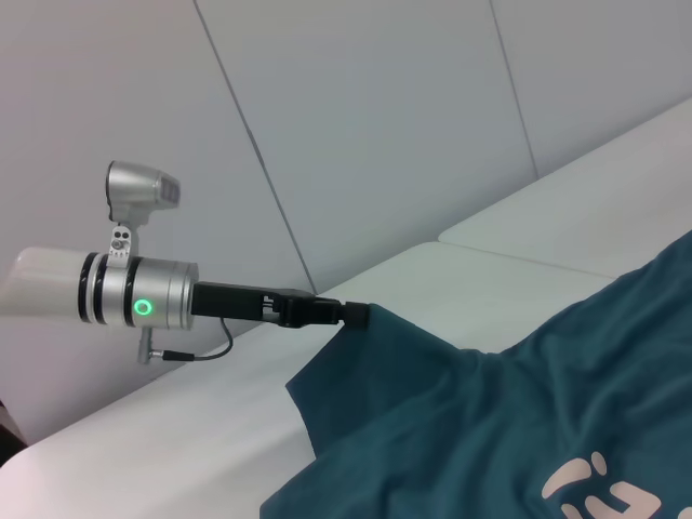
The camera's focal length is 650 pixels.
pixel (624, 215) z-depth ... 73.5cm
pixel (152, 375) z-depth ... 83.3cm
pixel (606, 35) z-depth ... 99.1cm
pixel (70, 50) z-depth ... 72.5cm
